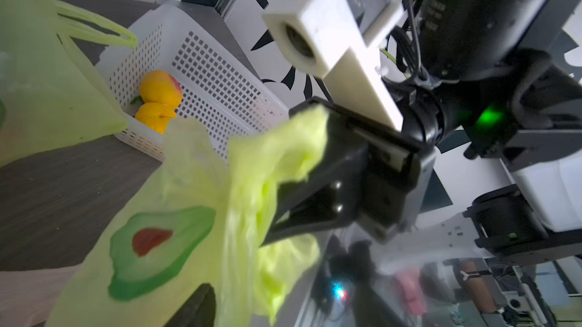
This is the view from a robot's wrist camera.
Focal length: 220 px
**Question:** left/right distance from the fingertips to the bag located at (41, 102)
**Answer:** Roughly 174 millimeters left for the bag located at (41, 102).

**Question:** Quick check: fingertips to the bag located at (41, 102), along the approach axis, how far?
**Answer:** I'd say 100 millimeters.

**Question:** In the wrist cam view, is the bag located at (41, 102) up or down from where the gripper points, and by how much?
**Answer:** 60 millimeters up in the tool frame.

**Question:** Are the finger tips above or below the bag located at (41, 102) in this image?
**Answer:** The finger tips appear below the bag located at (41, 102) in the image.

